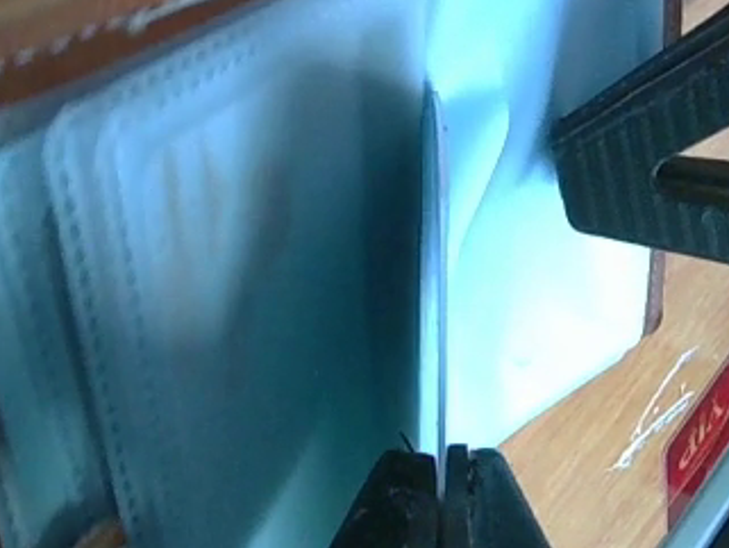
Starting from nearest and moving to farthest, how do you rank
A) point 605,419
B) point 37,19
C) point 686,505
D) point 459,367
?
1. point 37,19
2. point 459,367
3. point 605,419
4. point 686,505

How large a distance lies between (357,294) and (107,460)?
1.37 inches

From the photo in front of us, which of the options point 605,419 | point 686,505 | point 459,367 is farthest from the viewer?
point 686,505

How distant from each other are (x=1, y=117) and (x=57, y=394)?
0.03 m

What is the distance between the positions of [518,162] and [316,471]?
5.6 centimetres

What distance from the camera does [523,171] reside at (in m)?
0.14

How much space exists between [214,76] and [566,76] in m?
0.07

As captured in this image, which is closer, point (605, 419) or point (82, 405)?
point (82, 405)

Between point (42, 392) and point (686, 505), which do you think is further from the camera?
point (686, 505)

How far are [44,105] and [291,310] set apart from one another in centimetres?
3.7

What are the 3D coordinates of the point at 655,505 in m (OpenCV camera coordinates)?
(0.094, 0.075, 0.290)

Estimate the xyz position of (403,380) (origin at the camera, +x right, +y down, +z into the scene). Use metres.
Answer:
(0.005, 0.014, 0.122)

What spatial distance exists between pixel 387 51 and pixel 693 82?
0.05 metres

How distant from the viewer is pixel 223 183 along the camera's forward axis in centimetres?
9.2

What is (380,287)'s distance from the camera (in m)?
0.12

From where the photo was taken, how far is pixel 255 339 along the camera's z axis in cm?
10.2

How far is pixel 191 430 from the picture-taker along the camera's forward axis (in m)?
0.10

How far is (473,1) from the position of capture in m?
0.12

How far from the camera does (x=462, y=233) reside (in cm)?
13.0

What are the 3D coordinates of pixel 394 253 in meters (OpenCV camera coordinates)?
(0.004, -0.003, 0.115)

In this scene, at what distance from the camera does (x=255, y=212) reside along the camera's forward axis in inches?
3.80

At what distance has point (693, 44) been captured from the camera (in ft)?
0.43

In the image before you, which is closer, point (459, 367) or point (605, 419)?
point (459, 367)
